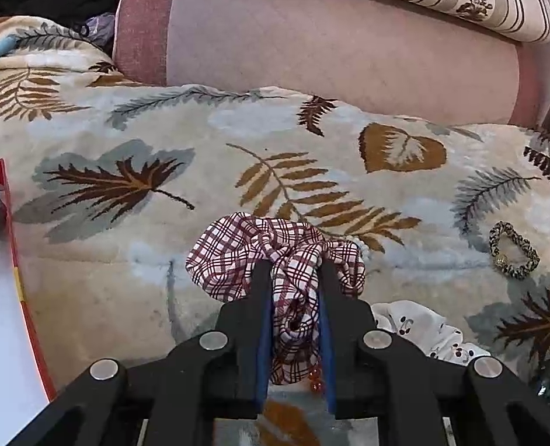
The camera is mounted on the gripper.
(1) Depth to the spot at (75, 194), please. (Unit: mm) Just the number.
Solution: 254
(2) Find the depth of the spot at (186, 250). (Unit: mm) Just the number.
Solution: 235
(3) Depth of the spot at (154, 55) from the viewer, in mm? Just the number.
Solution: 466
(4) The spot at (328, 281) and the spot at (260, 385): which one is nearer to the camera?
Solution: spot at (260, 385)
